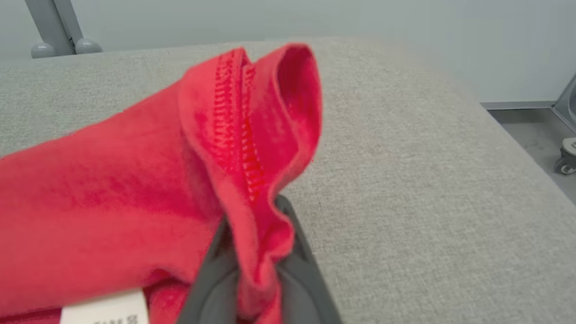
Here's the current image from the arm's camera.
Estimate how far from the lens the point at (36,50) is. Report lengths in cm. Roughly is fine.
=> 55 cm
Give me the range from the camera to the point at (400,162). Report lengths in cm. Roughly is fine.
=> 24 cm
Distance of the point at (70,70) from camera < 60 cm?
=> Yep
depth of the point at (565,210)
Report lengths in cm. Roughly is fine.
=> 22 cm
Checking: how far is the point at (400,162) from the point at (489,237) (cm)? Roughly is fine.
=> 7 cm
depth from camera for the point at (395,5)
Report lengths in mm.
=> 621 mm
